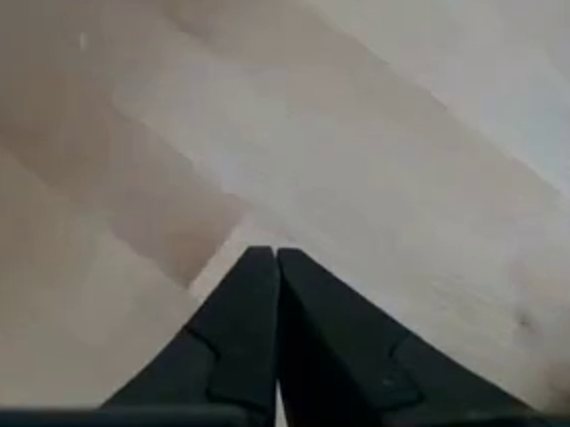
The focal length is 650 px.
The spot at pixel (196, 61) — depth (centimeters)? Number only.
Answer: 29.9
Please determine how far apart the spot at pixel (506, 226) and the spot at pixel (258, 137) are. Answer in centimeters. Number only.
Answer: 12.3
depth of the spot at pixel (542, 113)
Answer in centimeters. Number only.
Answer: 32.0
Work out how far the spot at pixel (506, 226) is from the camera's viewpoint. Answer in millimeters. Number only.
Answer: 316
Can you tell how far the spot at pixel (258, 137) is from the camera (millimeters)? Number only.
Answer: 302
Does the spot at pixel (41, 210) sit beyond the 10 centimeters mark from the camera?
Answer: Yes.
